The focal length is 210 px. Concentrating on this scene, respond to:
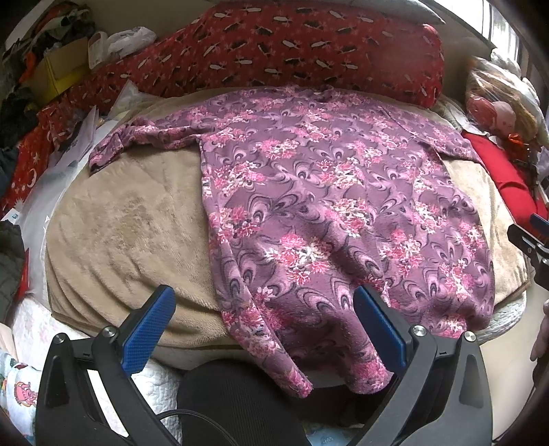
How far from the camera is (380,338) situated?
73mm

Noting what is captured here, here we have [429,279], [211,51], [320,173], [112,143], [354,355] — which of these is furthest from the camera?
[211,51]

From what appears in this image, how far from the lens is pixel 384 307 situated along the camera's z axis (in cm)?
7.9

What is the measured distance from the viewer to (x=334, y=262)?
0.174 metres

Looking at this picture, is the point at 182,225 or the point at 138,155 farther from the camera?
the point at 138,155

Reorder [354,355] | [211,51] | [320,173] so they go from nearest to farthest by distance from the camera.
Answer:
[354,355] → [320,173] → [211,51]

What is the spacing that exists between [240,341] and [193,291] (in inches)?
2.34

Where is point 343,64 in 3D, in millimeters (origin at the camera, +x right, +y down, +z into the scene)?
(221, -456, 444)

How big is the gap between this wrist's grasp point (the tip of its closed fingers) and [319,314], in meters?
0.052

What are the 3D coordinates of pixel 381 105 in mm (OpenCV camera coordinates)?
(269, -279, 381)

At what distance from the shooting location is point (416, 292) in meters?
0.159

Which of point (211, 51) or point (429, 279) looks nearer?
point (429, 279)

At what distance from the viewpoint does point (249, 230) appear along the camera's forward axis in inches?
7.57

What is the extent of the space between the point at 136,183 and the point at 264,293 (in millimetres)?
241

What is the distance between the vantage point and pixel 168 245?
0.200 meters

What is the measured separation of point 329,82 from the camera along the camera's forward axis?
49.7 cm

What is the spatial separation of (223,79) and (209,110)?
26.3cm

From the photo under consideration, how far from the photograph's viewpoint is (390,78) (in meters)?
0.443

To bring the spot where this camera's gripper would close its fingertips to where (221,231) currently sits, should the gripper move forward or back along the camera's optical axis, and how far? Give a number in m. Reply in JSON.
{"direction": "forward", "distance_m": 0.059}

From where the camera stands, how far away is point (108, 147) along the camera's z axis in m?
0.312

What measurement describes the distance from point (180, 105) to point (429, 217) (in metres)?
0.547

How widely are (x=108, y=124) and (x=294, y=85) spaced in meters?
0.516

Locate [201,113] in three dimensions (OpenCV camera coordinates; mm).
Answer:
(-120, -212, 347)

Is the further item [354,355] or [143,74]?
[143,74]

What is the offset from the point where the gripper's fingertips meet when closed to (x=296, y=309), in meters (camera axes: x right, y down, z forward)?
(0.023, 0.028, 0.018)

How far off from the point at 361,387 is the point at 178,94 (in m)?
0.764

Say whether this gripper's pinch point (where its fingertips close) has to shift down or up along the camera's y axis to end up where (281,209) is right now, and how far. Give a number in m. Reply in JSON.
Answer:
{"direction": "up", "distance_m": 0.050}
